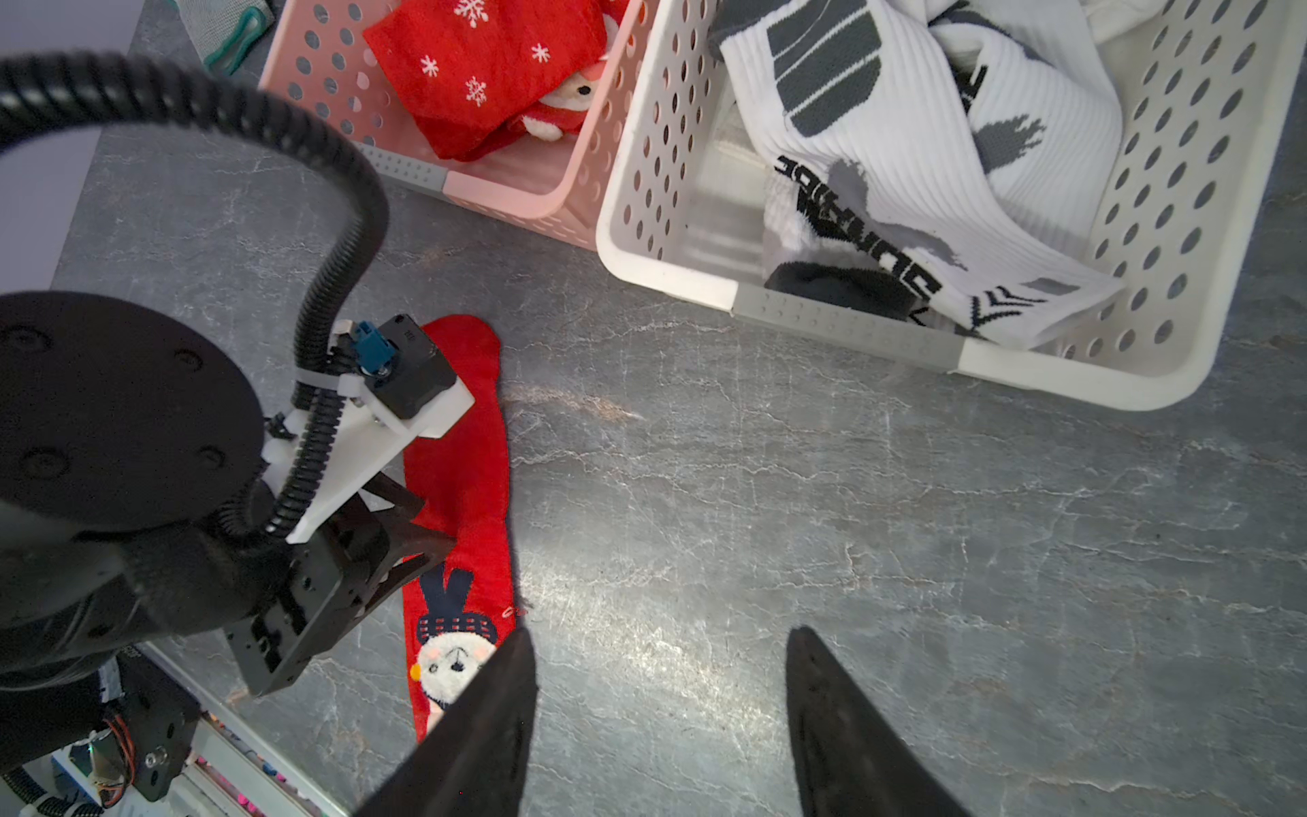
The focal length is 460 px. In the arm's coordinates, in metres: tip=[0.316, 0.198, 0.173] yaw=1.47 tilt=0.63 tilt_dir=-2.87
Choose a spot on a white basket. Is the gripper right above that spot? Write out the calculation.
White basket: pixel (674, 242)
Where the gripper would land: (733, 532)
Error right in the image: about -0.031 m
Error up in the image: about 0.152 m
Image right, in the arm's axes = (cos(yaw), sin(yaw)) = (cos(1.47), sin(1.47)) = (0.101, 0.995)
Image up, in the arm's axes = (-sin(yaw), cos(yaw)) = (-0.995, 0.101)
Move = error right * image right + error up * image up = -0.031 * (0.101, 0.995) + 0.152 * (-0.995, 0.101) = (-0.154, -0.015) m
New position = tip + move = (0.316, 0.198) + (-0.154, -0.015) = (0.162, 0.183) m
Distance to move = sqrt((-0.154)^2 + (-0.015)^2) = 0.155 m
Lined up (within 0.02 m)? 0.155 >= 0.02, so no
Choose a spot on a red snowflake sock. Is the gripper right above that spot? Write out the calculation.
Red snowflake sock: pixel (460, 614)
Where the gripper would land: (733, 532)
Error right in the image: about -0.168 m
Error up in the image: about -0.054 m
Image right, in the arm's axes = (cos(yaw), sin(yaw)) = (cos(1.47), sin(1.47)) = (0.101, 0.995)
Image up, in the arm's axes = (-sin(yaw), cos(yaw)) = (-0.995, 0.101)
Move = error right * image right + error up * image up = -0.168 * (0.101, 0.995) + (-0.054) * (-0.995, 0.101) = (0.037, -0.173) m
New position = tip + move = (0.316, 0.198) + (0.037, -0.173) = (0.353, 0.025) m
Distance to move = sqrt(0.037^2 + (-0.173)^2) = 0.177 m
Lined up (within 0.02 m)? 0.177 >= 0.02, so no
